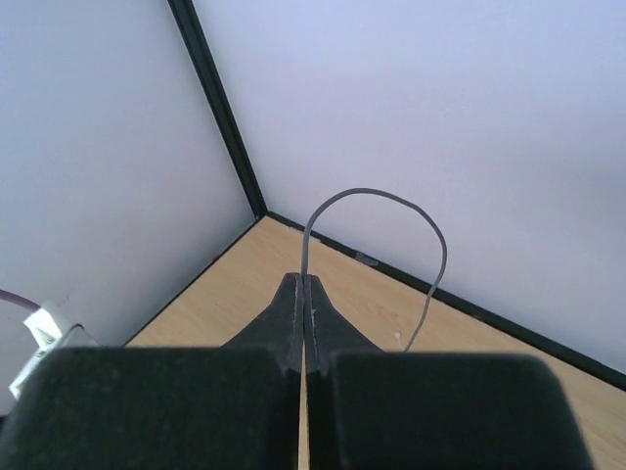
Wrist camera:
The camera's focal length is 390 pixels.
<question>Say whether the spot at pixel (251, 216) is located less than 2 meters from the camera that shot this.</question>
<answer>yes</answer>
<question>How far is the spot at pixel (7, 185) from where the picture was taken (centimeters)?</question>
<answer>58.0 centimeters</answer>
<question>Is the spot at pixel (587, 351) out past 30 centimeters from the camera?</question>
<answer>yes</answer>
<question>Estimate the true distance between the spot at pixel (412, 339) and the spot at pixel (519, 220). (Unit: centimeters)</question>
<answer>27.7 centimeters</answer>
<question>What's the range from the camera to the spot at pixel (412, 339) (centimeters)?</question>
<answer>67.8 centimeters</answer>
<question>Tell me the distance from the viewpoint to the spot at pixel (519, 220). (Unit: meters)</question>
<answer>0.523 meters</answer>
